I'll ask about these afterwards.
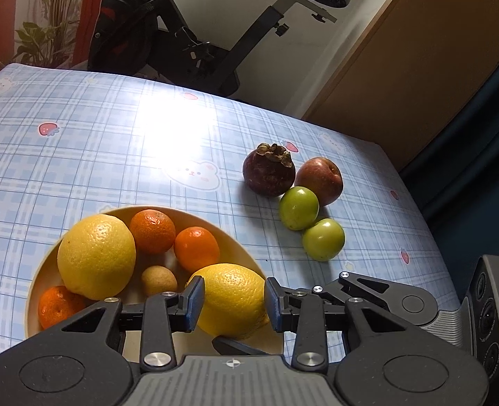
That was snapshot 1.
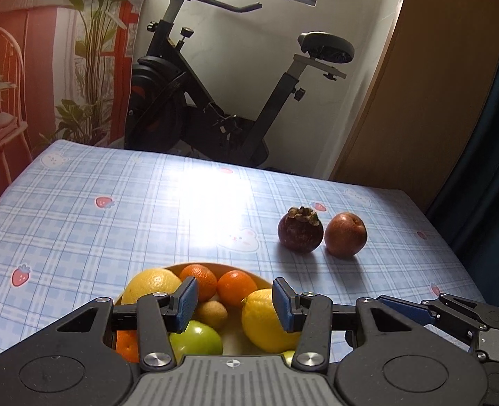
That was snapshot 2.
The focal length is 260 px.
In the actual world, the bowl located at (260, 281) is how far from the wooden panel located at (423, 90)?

621 mm

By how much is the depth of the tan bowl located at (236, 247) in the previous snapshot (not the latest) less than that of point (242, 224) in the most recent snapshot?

142 mm

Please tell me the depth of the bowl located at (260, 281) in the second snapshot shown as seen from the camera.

243 mm

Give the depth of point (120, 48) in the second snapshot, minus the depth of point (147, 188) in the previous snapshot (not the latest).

529 mm

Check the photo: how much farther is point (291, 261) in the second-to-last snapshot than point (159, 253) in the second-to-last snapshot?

86 mm

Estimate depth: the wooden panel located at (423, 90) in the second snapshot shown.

502 mm

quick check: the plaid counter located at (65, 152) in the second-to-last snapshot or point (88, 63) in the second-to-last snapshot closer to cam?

the plaid counter located at (65, 152) in the second-to-last snapshot

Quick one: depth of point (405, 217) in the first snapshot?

461 mm

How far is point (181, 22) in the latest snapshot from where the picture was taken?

1080 mm

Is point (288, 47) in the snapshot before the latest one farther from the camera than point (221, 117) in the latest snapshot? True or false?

true

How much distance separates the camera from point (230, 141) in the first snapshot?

340 mm

